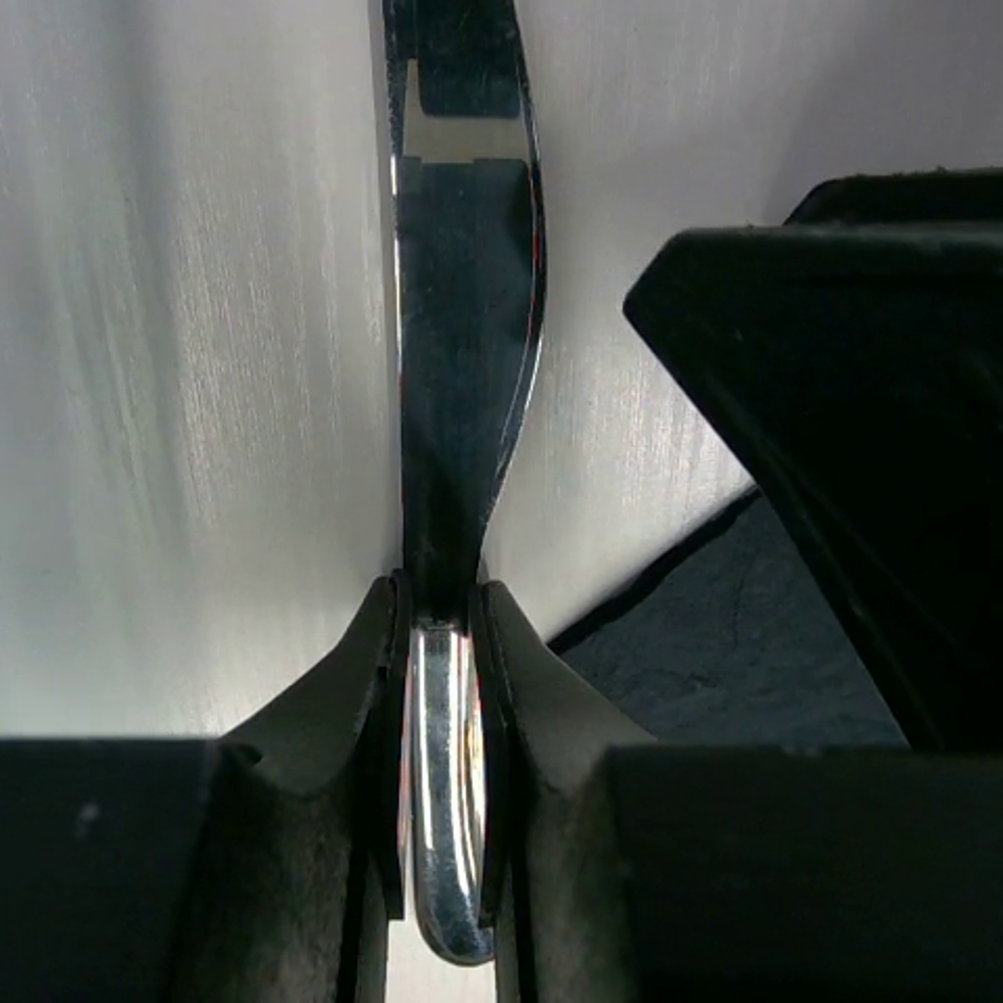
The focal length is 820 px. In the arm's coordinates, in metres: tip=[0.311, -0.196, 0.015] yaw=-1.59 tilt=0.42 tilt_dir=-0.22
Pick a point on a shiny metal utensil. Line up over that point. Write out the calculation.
Shiny metal utensil: pixel (467, 203)
Spot straight below the gripper: (439, 606)
Gap right in the image ~ 0.005 m
Gap up in the image ~ 0.069 m
Image right, in the arm's axes = (cos(yaw), sin(yaw)) = (cos(-1.59), sin(-1.59)) = (-0.019, -1.000)
Image up, in the arm's axes = (-sin(yaw), cos(yaw)) = (1.000, -0.019)
Move = gap right * image right + gap up * image up = 0.005 * (-0.019, -1.000) + 0.069 * (1.000, -0.019) = (0.069, -0.006) m
New position = tip + move = (0.311, -0.196) + (0.069, -0.006) = (0.380, -0.202) m
Distance to move = sqrt(0.069**2 + (-0.006)**2) = 0.069 m
Lined up to begin with (within 0.02 m)? 0.069 >= 0.02, so no
